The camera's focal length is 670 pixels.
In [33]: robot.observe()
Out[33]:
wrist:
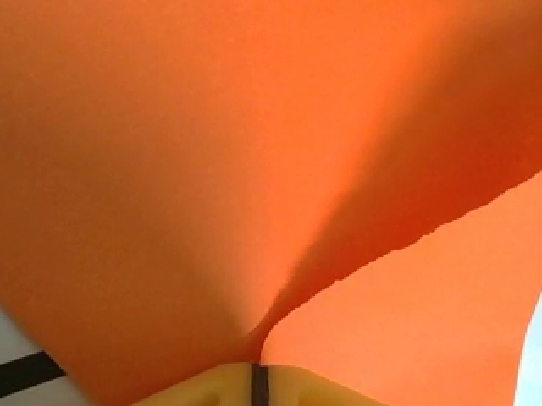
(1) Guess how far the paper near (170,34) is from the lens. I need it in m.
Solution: 0.081 m
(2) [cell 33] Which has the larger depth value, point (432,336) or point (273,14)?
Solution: point (432,336)
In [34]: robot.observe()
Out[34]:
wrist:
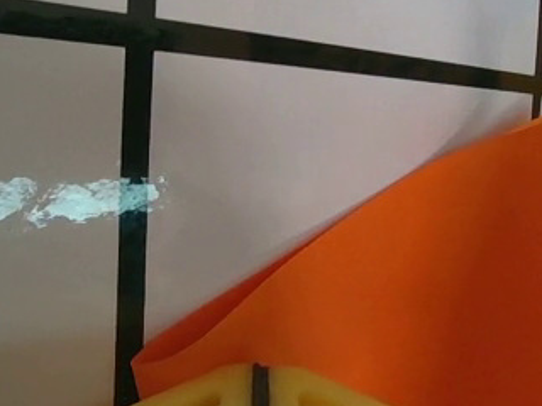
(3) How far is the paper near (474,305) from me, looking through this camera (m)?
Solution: 0.129 m
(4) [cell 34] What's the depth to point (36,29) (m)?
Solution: 0.071 m
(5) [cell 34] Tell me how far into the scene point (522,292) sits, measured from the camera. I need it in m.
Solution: 0.133 m
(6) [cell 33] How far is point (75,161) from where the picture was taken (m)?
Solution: 0.077 m
